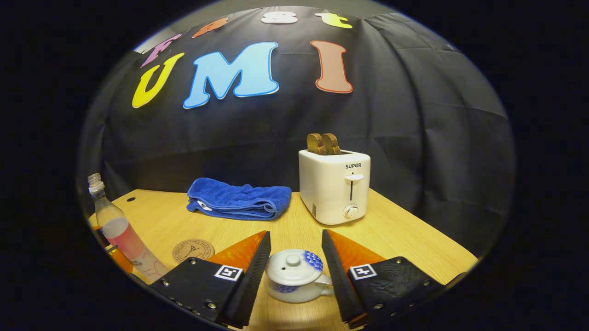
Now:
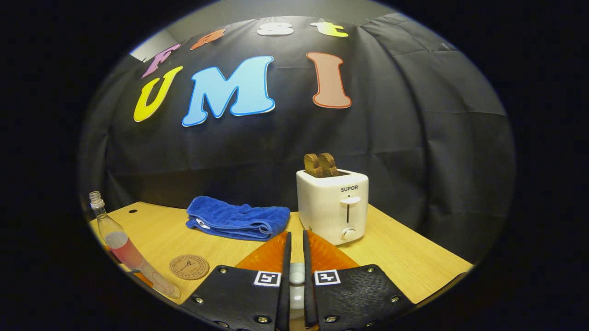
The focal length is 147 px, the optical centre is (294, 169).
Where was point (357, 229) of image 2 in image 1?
[360, 207]
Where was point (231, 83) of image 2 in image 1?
[234, 66]
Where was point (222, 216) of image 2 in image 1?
[223, 197]
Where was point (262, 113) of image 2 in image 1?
[265, 95]
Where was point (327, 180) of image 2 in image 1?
[332, 157]
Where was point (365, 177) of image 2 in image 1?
[367, 157]
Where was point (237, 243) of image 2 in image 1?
[241, 224]
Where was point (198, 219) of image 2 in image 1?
[199, 202]
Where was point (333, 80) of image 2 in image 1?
[336, 66]
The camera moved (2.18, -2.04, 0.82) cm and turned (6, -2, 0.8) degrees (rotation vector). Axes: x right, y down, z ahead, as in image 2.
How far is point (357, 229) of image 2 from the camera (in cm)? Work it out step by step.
Same point in image 1: (360, 207)
Lens distortion: too large to triangulate
Estimated depth ≈ 26.5 cm
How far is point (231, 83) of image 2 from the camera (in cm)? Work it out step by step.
Same point in image 1: (234, 66)
Lens distortion: too large to triangulate
Estimated depth ≈ 40.6 cm
